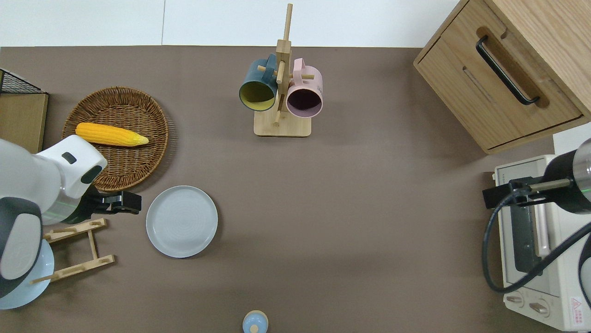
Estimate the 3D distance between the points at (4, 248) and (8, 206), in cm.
4.2
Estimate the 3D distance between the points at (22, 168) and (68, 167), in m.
0.082
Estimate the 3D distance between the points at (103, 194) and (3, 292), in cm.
21.0
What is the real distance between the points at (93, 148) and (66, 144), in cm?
3.4
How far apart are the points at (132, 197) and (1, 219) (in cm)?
23.2
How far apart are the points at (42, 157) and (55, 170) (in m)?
0.023
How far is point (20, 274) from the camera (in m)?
0.344
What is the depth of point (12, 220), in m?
0.329
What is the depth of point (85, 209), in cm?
48.1
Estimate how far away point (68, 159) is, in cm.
44.1
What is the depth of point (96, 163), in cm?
45.0
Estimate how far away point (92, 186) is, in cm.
50.4
